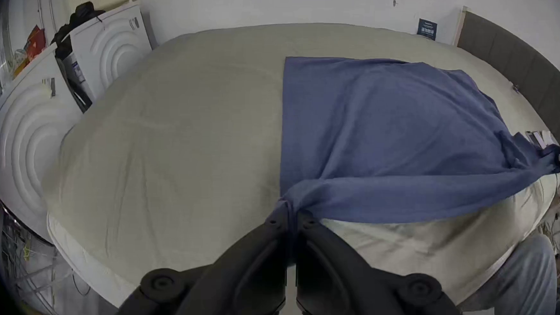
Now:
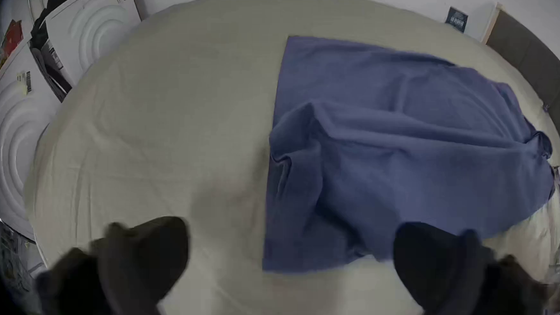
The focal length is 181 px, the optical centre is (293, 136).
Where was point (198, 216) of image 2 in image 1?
[244, 148]
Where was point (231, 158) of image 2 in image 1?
[262, 120]
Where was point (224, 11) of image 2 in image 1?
[232, 40]
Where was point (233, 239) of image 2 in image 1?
[267, 155]
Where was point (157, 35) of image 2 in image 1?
[178, 58]
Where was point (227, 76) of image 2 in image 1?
[249, 82]
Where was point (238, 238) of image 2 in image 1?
[270, 154]
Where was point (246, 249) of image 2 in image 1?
[275, 159]
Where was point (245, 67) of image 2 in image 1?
[260, 76]
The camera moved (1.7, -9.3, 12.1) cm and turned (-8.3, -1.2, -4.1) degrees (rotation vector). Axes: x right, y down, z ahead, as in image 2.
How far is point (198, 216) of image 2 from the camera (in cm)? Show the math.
Match in image 1: (244, 148)
Lens distortion: too large to triangulate
Depth by eye ≈ 13.1 cm
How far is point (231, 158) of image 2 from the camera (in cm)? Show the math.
Match in image 1: (262, 120)
Lens distortion: small
Without the rotation = (262, 120) rotated by (8.3, 1.2, 4.1) degrees = (267, 91)
Parallax in y = 91 - 158 = -67 px
Pixels from centre = 91 - 136 = -45 px
Depth = (focal length * move down - pixels from centre * move ahead) / parallax = (181 * (-9.3) - (-45) * 12.1) / (-67) = (-1683.3 - (-544.5)) / (-67) = -1138.8 / (-67) = 17.0 cm
